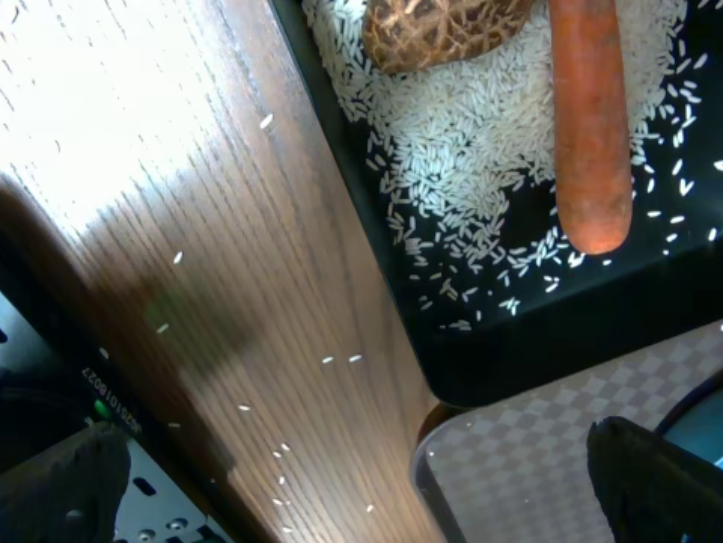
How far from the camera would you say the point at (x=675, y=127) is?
Approximately 8.4 inches.

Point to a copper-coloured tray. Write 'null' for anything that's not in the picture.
null

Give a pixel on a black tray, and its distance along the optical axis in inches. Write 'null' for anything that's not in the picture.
(x=717, y=287), 9.2 inches

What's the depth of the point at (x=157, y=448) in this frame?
About 9.6 inches.

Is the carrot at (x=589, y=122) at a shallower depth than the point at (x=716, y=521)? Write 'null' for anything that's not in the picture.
No.

